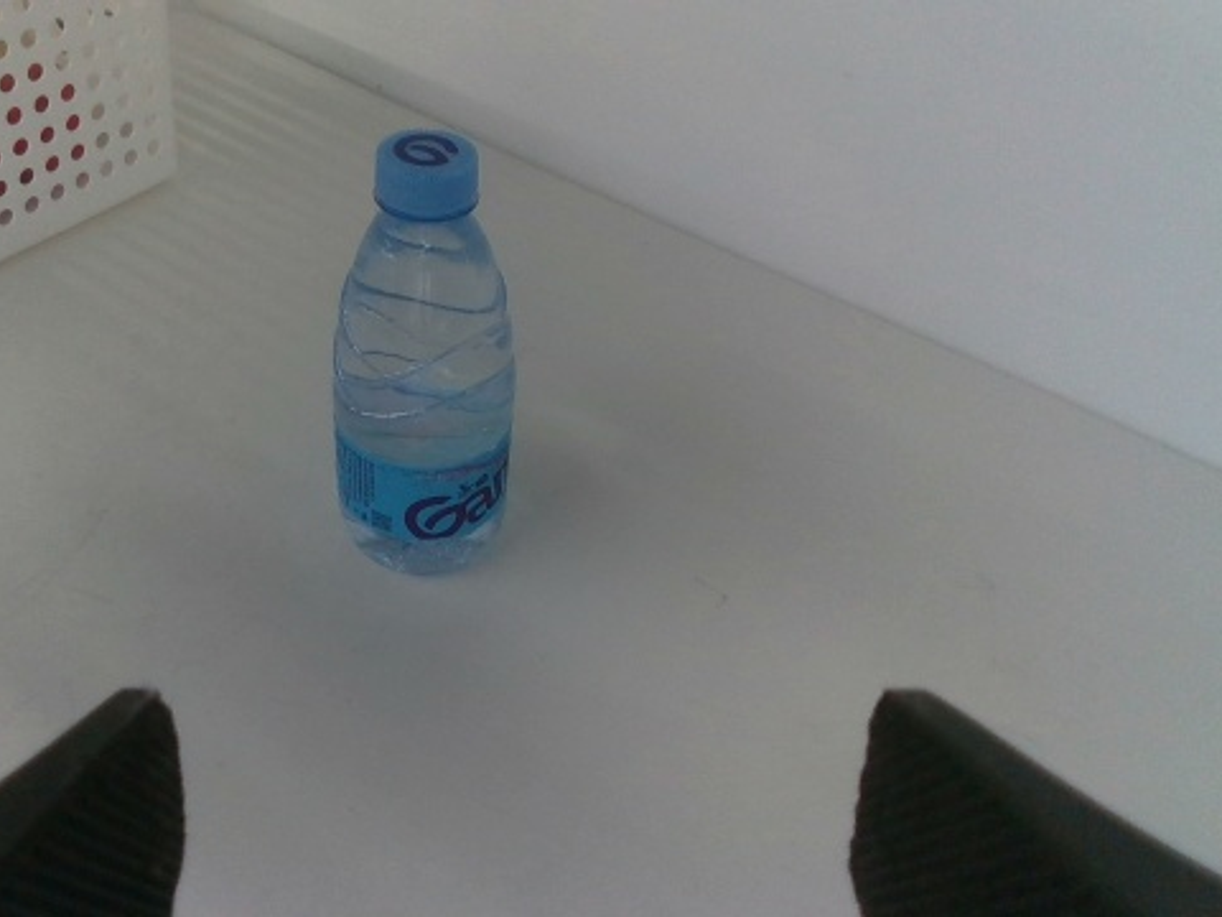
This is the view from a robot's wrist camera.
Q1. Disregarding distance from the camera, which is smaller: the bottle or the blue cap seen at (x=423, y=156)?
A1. The blue cap

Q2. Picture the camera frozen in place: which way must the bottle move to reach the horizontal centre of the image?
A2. Right

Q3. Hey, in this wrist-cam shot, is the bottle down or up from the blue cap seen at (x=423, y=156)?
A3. Down

